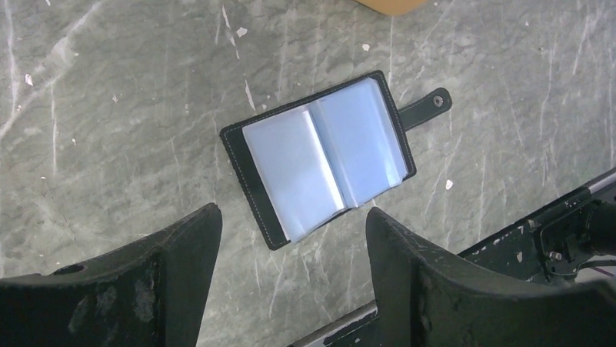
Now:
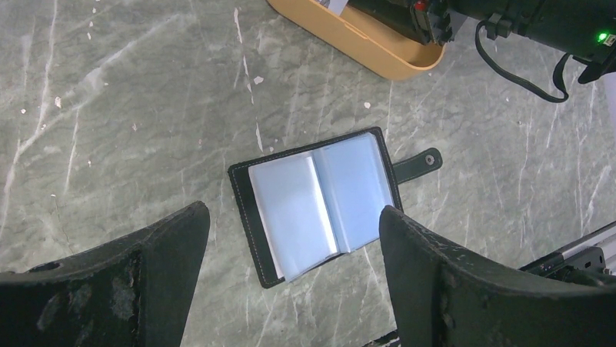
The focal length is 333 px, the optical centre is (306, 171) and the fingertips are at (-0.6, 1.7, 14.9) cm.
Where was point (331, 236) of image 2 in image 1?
[336, 192]
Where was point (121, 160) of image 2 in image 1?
[106, 134]
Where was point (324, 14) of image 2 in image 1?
out of view
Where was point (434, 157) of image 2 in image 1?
[443, 98]
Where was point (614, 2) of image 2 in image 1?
out of view
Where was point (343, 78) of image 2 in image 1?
[336, 20]
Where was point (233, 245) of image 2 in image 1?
[234, 210]
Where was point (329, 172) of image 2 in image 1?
[329, 126]
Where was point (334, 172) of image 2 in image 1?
[334, 125]
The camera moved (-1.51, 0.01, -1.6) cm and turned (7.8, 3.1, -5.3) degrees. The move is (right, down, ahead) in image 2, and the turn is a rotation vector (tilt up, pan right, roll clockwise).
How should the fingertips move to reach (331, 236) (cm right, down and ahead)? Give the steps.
Match in image 1: (336, 192)
Lens distortion: small
With the camera's turn undone = (336, 192) rotated by (-7.8, -3.1, 5.3) degrees = (314, 240)
Shift in x = 314 - 331 = -17 px
Pixels from centre = 314 - 306 = 8 px
Depth = (focal length × move right - pixels from centre × move ahead) / shift = (333 × (-1.51) - 8 × (-1.6)) / (-17) = (-502.83 - (-12.8)) / (-17) = -490.03 / (-17) = 28.8 cm
Right of the camera = (x - centre x) × depth / focal length = (331 - 306) × 28.8 / 333 = 2.2 cm
Down from the camera = (y - centre y) × depth / focal length = (236 - 171) × 28.8 / 333 = 5.6 cm
Offset = (right, down, depth) - fingertips = (2.2, 5.6, 28.8) - (-0.6, 1.7, 14.9) = (2.8, 3.9, 13.9) cm
Would the fingertips close on that exact spot? no
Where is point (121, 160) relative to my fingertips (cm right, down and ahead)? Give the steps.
Match in image 1: (106, 134)
Lens distortion: small
With the camera's turn undone = (106, 134) rotated by (-7.8, -3.1, 5.3) degrees = (85, 159)
Shift in x = 85 - 121 = -36 px
Pixels from centre = 85 - 306 = -221 px
Depth = (focal length × move right - pixels from centre × move ahead) / shift = (333 × (-1.51) - (-221) × (-1.6)) / (-36) = (-502.83 - 353.6) / (-36) = -856.43 / (-36) = 23.8 cm
Right of the camera = (x - centre x) × depth / focal length = (121 - 306) × 23.8 / 333 = -13.2 cm
Down from the camera = (y - centre y) × depth / focal length = (160 - 171) × 23.8 / 333 = -0.8 cm
Offset = (right, down, depth) - fingertips = (-13.2, -0.8, 23.8) - (-0.6, 1.7, 14.9) = (-12.6, -2.5, 8.9) cm
Would the fingertips close on that exact spot? no
